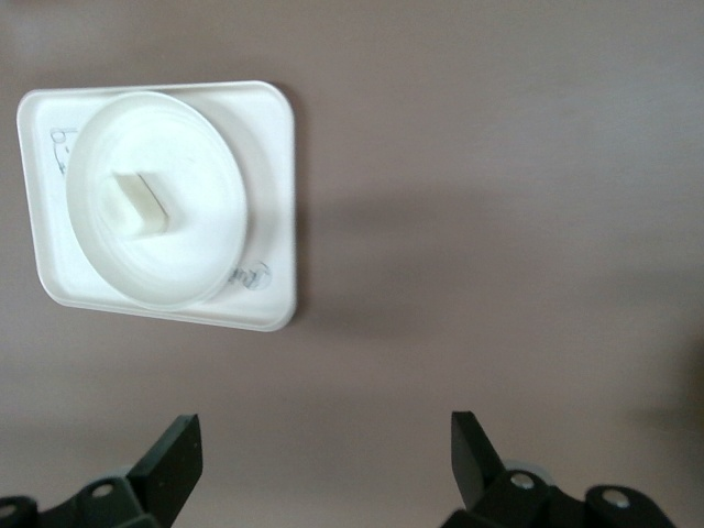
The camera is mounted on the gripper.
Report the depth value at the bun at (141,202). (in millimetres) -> 405
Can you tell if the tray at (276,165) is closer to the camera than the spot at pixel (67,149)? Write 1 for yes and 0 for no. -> 1
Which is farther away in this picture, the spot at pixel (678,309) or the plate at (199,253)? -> plate at (199,253)
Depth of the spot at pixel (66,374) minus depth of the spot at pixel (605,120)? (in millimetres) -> 193
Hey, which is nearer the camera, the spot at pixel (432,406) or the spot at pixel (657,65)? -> spot at pixel (657,65)
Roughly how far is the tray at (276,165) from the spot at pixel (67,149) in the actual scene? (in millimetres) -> 231
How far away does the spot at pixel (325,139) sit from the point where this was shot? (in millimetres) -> 353
